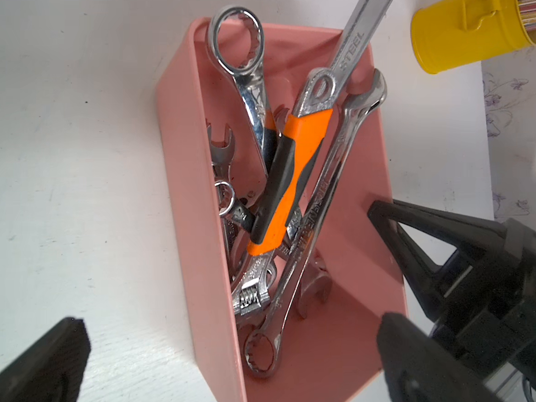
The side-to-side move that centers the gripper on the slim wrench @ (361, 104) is 91 millimetres right.
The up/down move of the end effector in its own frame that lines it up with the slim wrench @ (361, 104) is 18 millimetres up.
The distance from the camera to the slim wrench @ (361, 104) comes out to 225 millimetres.
